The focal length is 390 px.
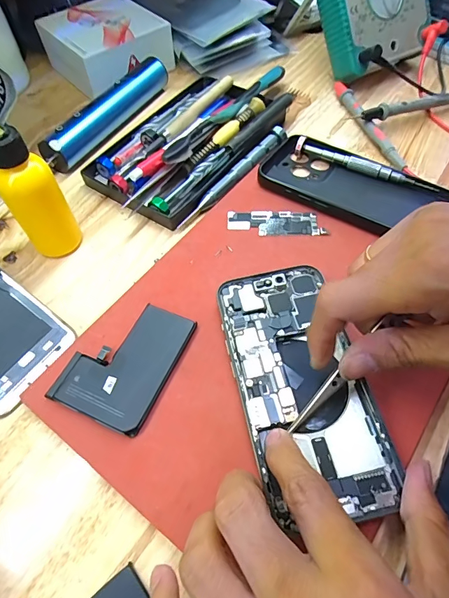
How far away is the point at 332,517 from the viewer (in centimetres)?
14.6

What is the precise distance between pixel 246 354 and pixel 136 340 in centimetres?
6.7

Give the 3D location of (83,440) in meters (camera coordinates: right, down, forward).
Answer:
(-0.076, 0.076, 0.212)

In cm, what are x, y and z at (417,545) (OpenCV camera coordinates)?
(8.0, 10.2, 16.2)

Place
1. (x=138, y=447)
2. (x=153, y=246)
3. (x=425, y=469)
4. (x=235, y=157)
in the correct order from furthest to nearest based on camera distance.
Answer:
(x=235, y=157) > (x=153, y=246) > (x=138, y=447) > (x=425, y=469)

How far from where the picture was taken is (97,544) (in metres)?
0.19

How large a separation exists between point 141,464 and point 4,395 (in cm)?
9.3

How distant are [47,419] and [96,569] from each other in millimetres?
79

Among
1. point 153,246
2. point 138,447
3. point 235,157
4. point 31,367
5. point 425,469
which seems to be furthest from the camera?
point 235,157

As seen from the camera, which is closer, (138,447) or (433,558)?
(433,558)

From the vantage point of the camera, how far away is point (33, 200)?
0.812 feet

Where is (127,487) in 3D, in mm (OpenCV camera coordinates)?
(-49, 96, 200)

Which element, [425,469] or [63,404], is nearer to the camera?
[425,469]

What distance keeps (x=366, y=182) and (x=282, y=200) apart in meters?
0.07

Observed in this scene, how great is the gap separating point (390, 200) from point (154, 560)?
0.938ft

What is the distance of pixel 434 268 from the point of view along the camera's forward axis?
0.15m

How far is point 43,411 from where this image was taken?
221 mm

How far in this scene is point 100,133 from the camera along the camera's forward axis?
353mm

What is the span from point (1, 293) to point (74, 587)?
6.61 inches

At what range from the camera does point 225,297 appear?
0.812 ft

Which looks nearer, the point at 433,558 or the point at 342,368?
the point at 433,558

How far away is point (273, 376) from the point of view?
0.724 ft

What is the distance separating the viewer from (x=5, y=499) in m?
0.20
